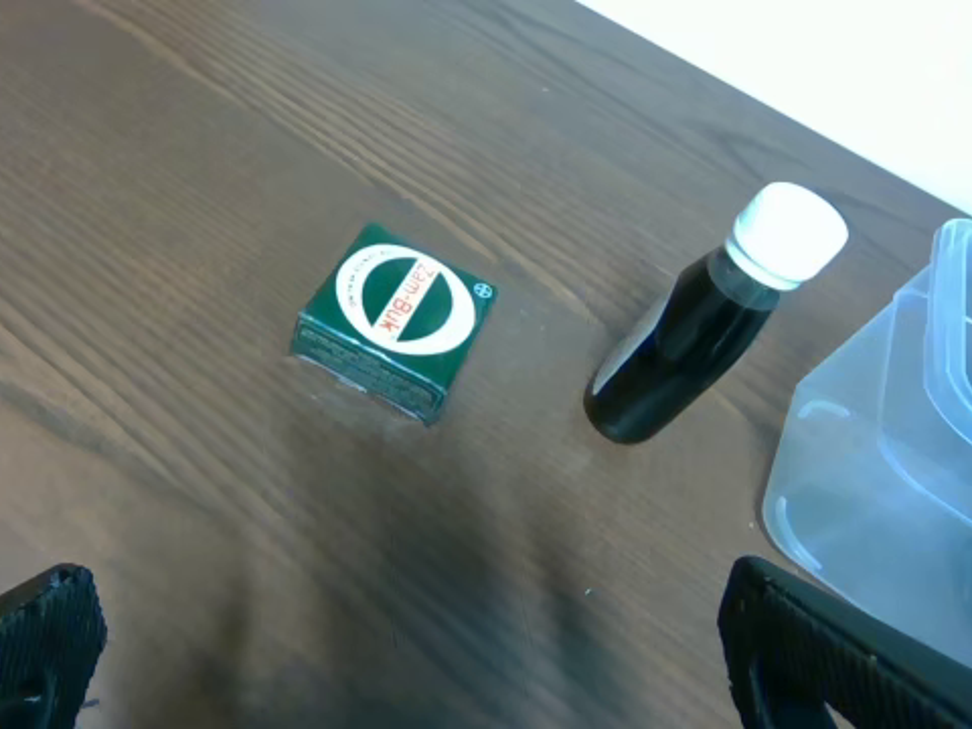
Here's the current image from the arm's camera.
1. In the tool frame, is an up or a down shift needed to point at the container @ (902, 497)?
down
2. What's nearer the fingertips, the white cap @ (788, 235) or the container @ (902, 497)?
white cap
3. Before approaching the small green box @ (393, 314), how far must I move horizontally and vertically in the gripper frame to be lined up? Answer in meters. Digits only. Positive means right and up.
(-0.001, -0.021)
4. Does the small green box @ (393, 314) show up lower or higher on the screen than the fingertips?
higher
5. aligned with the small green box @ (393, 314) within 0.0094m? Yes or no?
no
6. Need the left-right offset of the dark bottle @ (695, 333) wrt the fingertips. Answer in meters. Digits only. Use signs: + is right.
+0.106
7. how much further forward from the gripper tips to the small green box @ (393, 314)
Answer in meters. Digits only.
0.163
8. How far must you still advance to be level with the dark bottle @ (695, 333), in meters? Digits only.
0.142
